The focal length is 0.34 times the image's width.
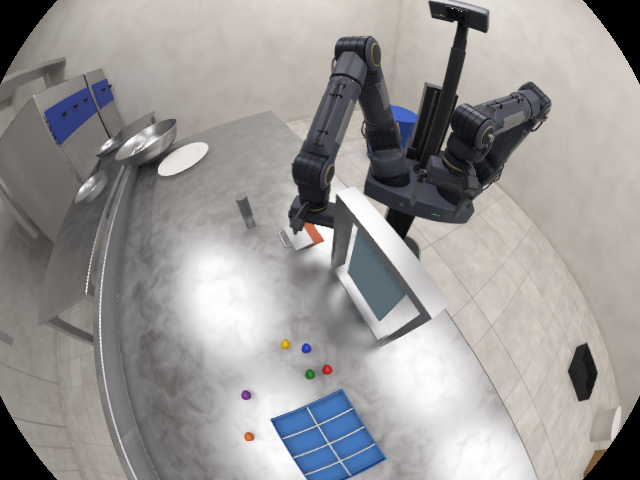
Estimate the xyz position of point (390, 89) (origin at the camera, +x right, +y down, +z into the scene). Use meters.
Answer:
(1.375, -2.935, 3.311)

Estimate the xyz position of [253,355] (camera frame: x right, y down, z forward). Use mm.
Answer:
(-160, 278, 449)

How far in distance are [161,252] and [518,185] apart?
3.614m

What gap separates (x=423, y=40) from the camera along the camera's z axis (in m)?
2.067

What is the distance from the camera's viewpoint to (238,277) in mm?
572

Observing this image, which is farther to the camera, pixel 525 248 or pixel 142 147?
pixel 525 248

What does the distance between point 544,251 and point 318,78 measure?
158.51 inches

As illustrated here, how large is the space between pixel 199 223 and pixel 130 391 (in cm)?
62.6

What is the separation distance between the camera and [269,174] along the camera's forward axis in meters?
0.841

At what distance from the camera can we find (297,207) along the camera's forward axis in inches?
19.63

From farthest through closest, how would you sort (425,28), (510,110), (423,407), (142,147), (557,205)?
1. (425,28)
2. (557,205)
3. (142,147)
4. (423,407)
5. (510,110)

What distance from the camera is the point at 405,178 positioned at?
726mm

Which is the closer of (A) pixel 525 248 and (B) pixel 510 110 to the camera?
(B) pixel 510 110

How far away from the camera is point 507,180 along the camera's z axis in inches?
82.87

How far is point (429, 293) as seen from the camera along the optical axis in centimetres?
26.3

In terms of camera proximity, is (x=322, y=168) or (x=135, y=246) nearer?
(x=322, y=168)

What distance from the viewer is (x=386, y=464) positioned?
0.279 m

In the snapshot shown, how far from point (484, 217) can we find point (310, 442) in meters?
2.551

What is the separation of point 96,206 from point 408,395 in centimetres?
168.7

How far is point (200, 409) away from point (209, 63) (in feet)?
10.636

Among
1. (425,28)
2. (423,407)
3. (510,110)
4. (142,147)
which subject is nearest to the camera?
(510,110)

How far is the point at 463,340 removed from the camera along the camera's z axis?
0.451 metres

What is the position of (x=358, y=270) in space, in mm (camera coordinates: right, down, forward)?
(84, 67, 462)
